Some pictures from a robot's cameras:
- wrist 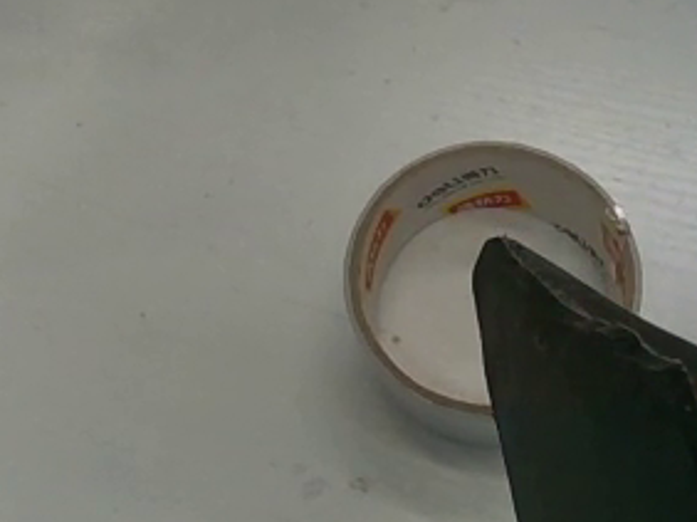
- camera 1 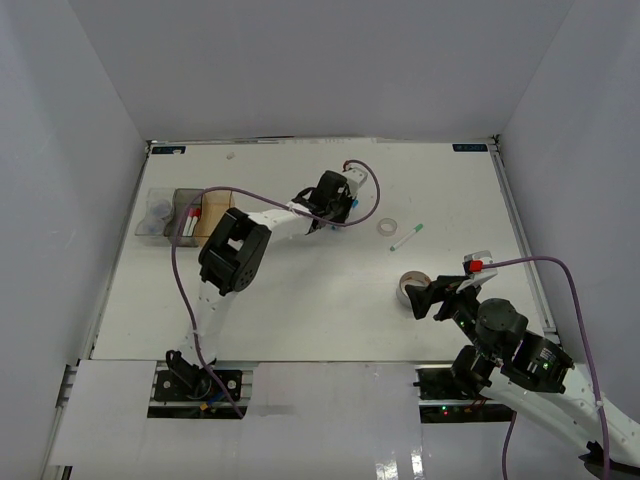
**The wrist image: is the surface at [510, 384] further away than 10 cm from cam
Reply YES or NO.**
YES

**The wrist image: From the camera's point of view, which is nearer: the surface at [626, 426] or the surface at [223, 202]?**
The nearer one is the surface at [626, 426].

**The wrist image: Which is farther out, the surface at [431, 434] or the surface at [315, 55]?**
That's the surface at [315, 55].

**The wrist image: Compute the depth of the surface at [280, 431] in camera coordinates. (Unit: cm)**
Approximately 32.6 cm.

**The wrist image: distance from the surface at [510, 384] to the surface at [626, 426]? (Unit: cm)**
It's about 4.0 cm.

